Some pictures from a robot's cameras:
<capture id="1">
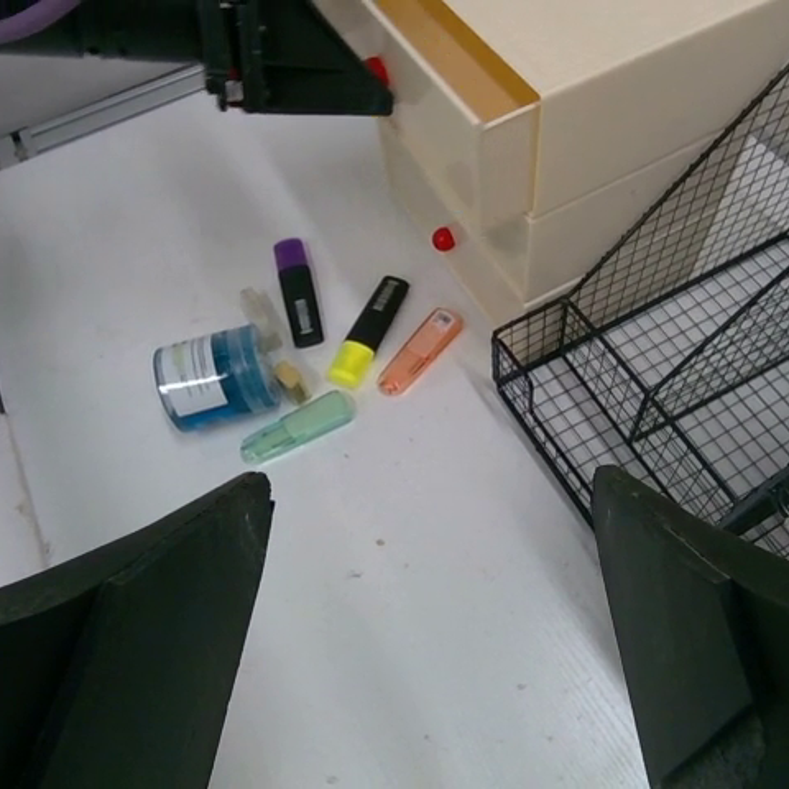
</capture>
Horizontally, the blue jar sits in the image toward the left.
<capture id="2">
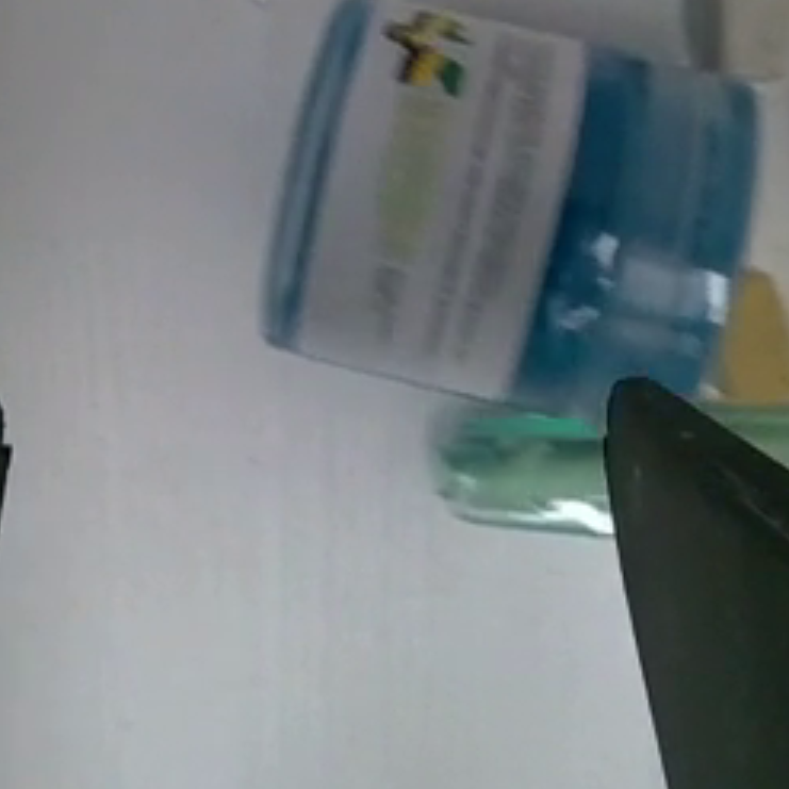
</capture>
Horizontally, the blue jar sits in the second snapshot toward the right.
